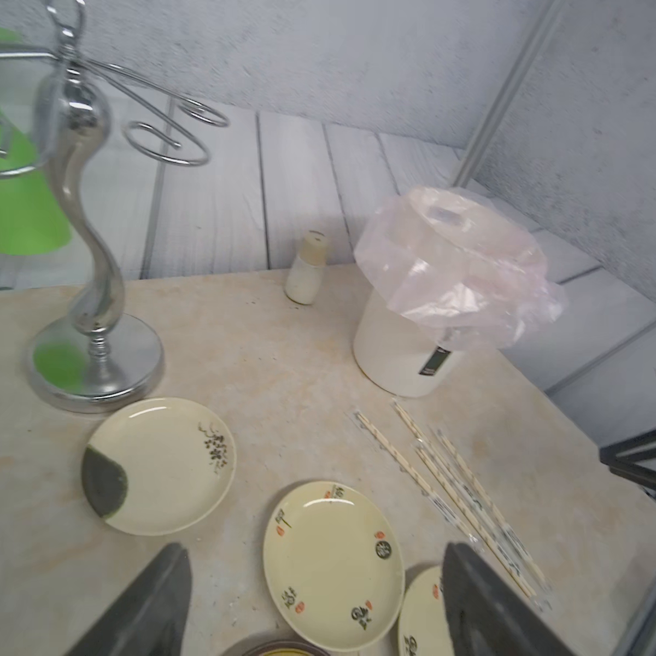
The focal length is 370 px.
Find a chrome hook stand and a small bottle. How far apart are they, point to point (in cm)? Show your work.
Chrome hook stand: at (95, 356), depth ≈ 43.7 cm
Small bottle: at (310, 263), depth ≈ 61.5 cm
Gap across the image ≈ 29.7 cm
Depth gap = 61.5 − 43.7 = 17.8 cm
Distance = √(gap across the image² + depth gap²) = √(29.7² + 17.8²) = 34.6 cm
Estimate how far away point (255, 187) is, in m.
0.60
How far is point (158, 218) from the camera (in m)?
0.55
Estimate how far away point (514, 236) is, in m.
0.51
